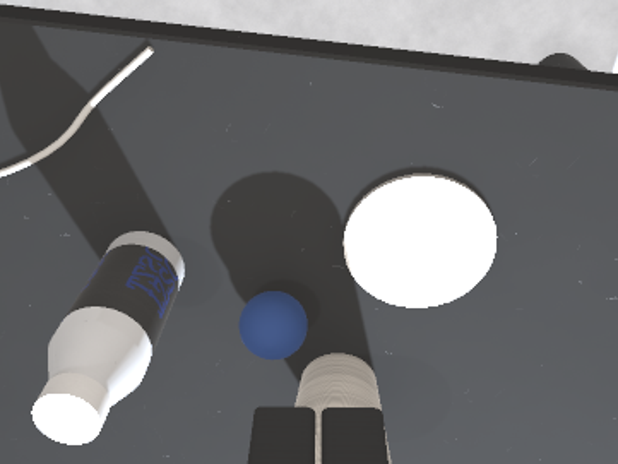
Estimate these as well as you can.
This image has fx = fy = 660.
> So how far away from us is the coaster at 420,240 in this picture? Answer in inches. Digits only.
14.6
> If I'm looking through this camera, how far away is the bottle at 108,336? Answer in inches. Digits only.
12.1
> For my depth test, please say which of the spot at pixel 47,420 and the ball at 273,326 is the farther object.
ball at 273,326
